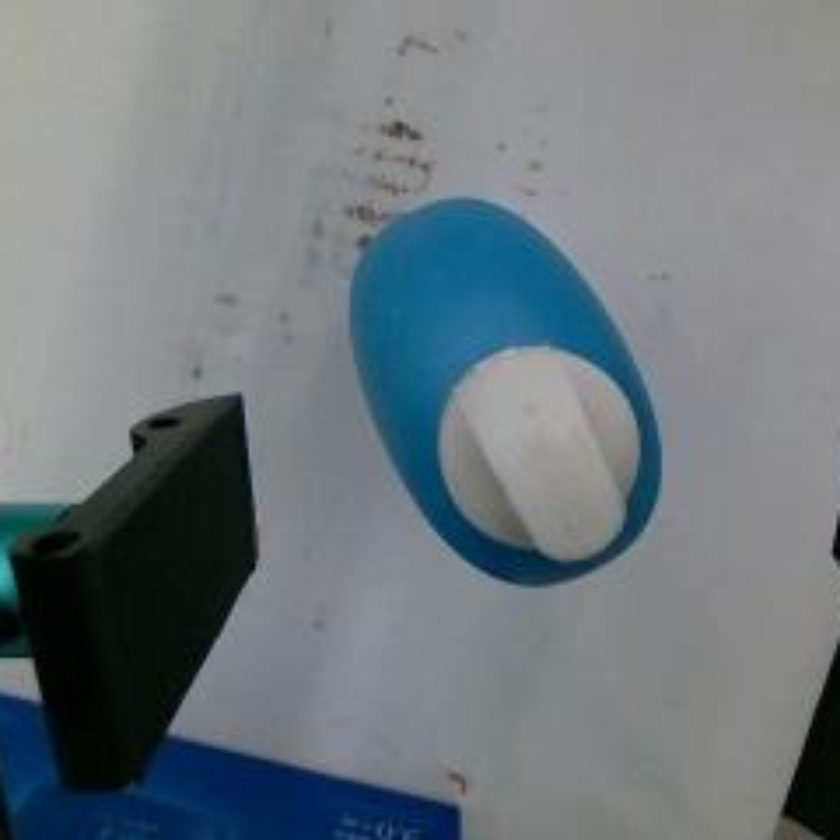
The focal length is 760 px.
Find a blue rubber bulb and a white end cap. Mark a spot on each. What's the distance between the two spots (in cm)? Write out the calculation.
Blue rubber bulb: pixel (509, 400), depth ≈ 11.8 cm
White end cap: pixel (537, 435), depth ≈ 11.5 cm
Gap across the image ≈ 0.7 cm
Depth gap = 11.8 − 11.5 = 0.3 cm
Straight-line distance = √(gap across the image² + depth gap²) = √(0.7² + 0.3²) = 0.8 cm
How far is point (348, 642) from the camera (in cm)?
32.0
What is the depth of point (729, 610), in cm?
32.7
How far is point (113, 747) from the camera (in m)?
0.072
